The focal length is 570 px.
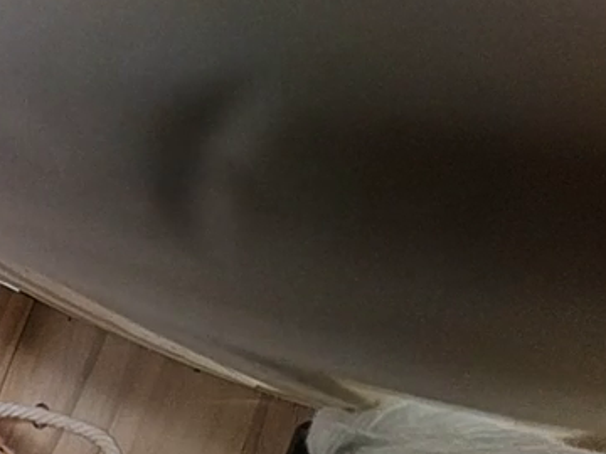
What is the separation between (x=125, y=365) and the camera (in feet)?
0.798

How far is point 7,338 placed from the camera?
10.34 inches

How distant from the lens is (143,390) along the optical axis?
0.235 metres

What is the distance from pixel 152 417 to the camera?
229 millimetres

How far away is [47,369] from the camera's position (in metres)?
0.256

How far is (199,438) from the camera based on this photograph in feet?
0.717

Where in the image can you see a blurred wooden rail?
(413, 93)
